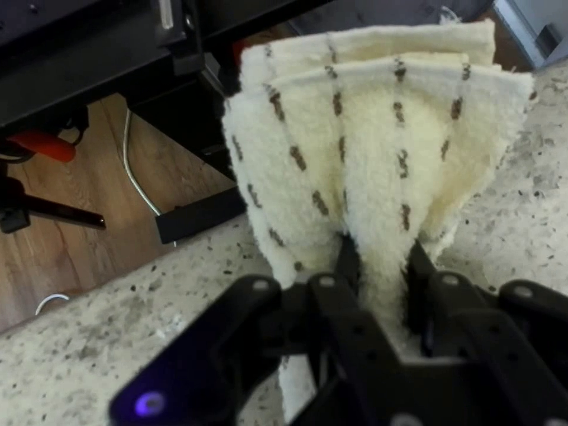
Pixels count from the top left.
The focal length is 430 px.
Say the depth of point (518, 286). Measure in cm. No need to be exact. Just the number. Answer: 12
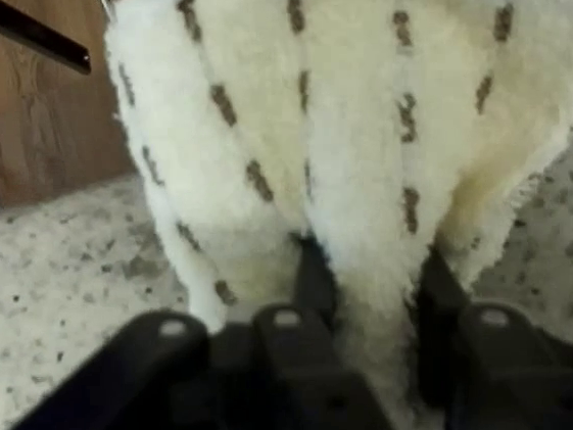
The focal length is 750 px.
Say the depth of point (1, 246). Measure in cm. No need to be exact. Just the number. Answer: 20
